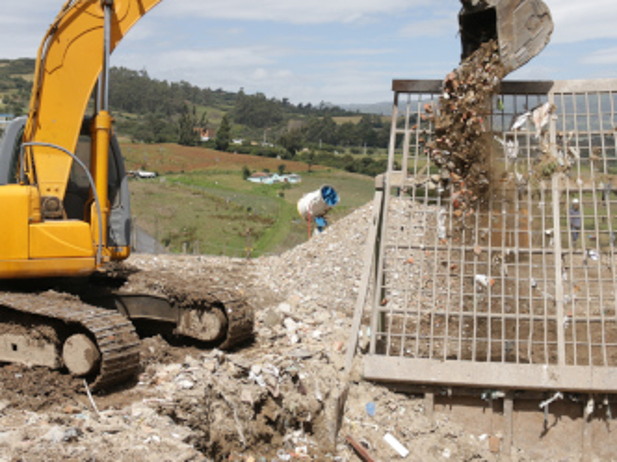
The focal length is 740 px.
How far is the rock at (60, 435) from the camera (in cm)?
452.7
